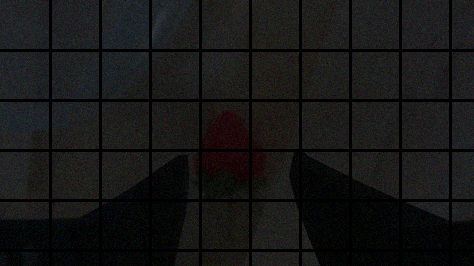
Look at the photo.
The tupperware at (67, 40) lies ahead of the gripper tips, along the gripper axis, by 3.5 centimeters.
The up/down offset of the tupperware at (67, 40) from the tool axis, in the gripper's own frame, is 4.6 centimeters up.
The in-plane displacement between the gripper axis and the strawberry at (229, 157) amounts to 0.3 centimeters left and 0.3 centimeters up.
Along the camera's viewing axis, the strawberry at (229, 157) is 11.1 centimeters out.
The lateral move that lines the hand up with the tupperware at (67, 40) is 7.8 centimeters left.
